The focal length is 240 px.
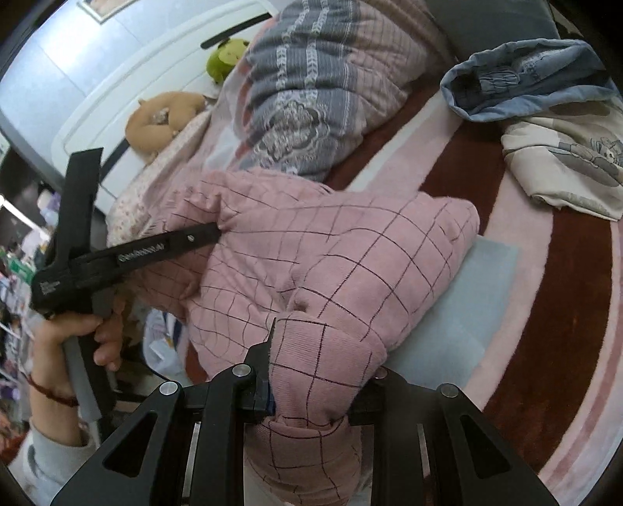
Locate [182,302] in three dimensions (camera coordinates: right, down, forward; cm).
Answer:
(-11.1, 3.4, 19.3)

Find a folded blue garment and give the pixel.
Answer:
(525, 69)

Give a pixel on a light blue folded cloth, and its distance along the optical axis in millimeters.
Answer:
(467,303), 120 millimeters

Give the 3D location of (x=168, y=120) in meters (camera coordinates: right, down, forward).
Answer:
(-0.581, -0.609, 0.748)

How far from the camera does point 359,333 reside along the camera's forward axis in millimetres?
81

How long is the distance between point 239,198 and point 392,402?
177 mm

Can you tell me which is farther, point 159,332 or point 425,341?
point 159,332

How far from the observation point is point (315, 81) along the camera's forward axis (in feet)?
0.792

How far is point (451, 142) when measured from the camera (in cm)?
21.3

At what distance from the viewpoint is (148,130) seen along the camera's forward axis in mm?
708

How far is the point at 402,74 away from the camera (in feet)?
0.877

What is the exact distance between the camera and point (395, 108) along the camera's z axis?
286 millimetres

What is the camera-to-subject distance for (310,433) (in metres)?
0.065

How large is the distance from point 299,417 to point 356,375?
0.023 m

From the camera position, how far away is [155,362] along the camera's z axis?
0.596 meters

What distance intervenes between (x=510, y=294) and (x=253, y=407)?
0.537ft

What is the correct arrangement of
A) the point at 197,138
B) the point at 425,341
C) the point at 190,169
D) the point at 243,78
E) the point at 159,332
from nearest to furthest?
the point at 425,341 → the point at 243,78 → the point at 190,169 → the point at 197,138 → the point at 159,332

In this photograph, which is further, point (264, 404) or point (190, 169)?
point (190, 169)

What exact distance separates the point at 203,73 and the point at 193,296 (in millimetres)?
1173
